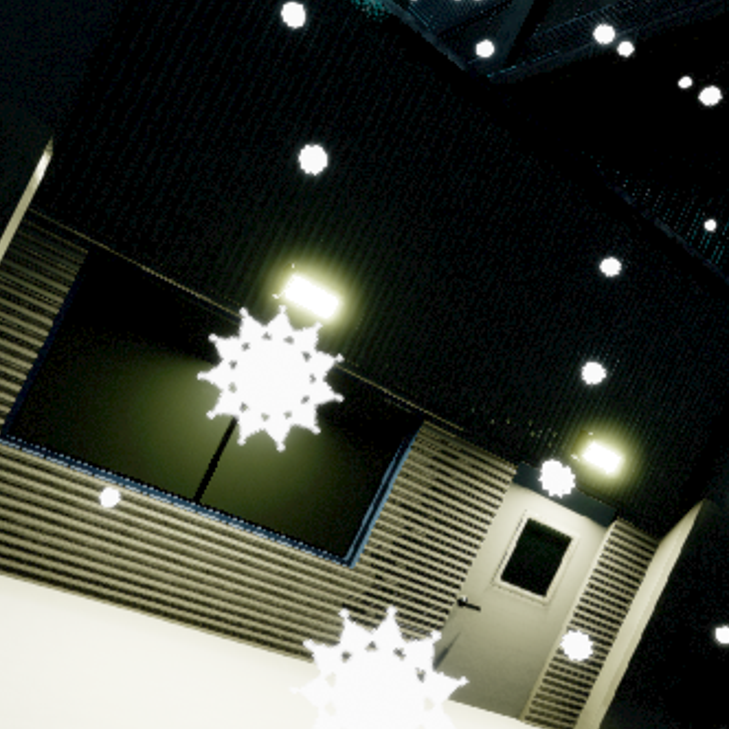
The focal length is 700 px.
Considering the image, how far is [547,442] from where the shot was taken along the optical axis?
688cm

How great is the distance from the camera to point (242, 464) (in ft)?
18.3

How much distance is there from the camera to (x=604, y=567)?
24.6 ft

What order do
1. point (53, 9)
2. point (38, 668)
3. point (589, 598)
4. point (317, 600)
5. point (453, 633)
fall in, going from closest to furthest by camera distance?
point (38, 668) → point (53, 9) → point (317, 600) → point (453, 633) → point (589, 598)

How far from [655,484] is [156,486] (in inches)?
206

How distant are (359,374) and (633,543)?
386cm

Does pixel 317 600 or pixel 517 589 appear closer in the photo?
pixel 317 600

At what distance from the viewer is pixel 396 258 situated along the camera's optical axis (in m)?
5.82

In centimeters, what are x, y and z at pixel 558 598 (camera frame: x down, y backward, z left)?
(242, -734, -196)

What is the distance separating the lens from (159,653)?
4.76 metres

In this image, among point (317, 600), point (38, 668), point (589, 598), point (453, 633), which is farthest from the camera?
point (589, 598)

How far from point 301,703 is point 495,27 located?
53.5 ft

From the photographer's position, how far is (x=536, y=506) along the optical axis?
7015 millimetres

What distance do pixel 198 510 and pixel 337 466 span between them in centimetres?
125

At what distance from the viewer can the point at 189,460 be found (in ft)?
17.6

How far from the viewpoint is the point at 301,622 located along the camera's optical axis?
19.4 feet

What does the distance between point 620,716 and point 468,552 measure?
2.83 metres

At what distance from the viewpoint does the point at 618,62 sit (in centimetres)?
1066

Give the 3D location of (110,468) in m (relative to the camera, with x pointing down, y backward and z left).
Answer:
(0.79, -5.10, 1.91)

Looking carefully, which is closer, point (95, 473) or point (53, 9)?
point (53, 9)

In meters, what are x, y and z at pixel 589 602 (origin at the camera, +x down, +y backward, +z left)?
(2.50, -7.48, -2.31)

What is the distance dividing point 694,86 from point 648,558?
7.02 metres

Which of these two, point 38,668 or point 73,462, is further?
point 73,462
